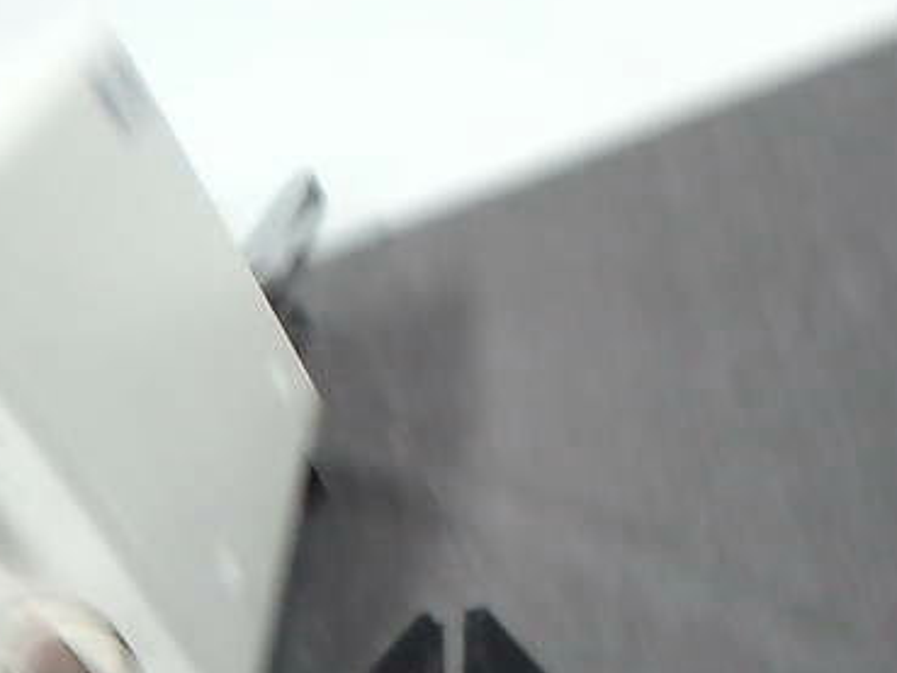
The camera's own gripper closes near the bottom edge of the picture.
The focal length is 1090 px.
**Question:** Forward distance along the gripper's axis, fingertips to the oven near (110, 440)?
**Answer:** 183 millimetres

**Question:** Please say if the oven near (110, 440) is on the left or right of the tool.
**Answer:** left

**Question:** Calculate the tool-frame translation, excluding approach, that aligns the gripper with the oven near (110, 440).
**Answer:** left: 97 millimetres, down: 57 millimetres

